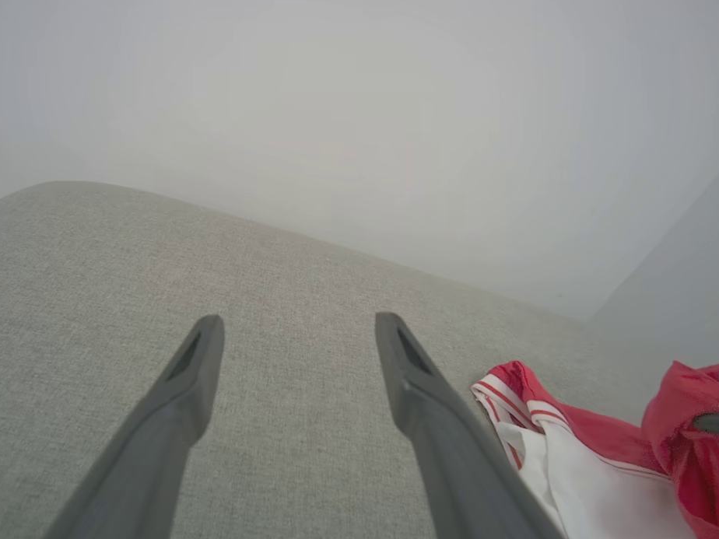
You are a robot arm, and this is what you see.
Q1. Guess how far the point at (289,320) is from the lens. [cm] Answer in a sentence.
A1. The distance from the camera to the point at (289,320) is 30.7 cm.

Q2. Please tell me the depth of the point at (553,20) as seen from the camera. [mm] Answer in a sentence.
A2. The camera is separated from the point at (553,20) by 533 mm.

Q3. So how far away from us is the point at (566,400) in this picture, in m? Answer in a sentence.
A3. The point at (566,400) has a depth from the camera of 0.344 m.

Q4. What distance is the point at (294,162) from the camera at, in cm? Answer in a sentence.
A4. Relative to the camera, the point at (294,162) sits at a depth of 61.8 cm.

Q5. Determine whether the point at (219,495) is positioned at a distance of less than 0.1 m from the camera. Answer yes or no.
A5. no

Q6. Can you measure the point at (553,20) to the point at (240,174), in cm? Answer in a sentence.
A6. A straight line from the point at (553,20) to the point at (240,174) would be 49.8 cm long.

